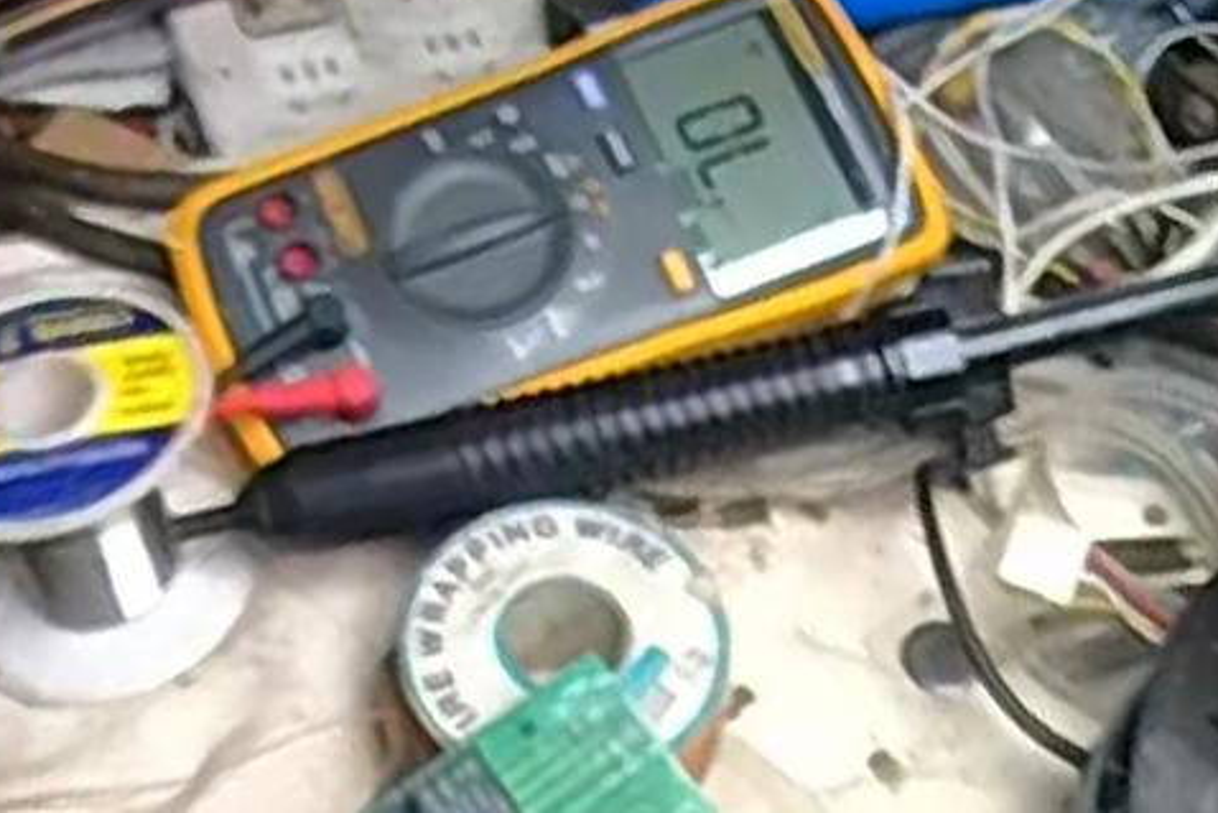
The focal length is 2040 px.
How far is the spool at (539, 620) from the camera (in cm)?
43.6
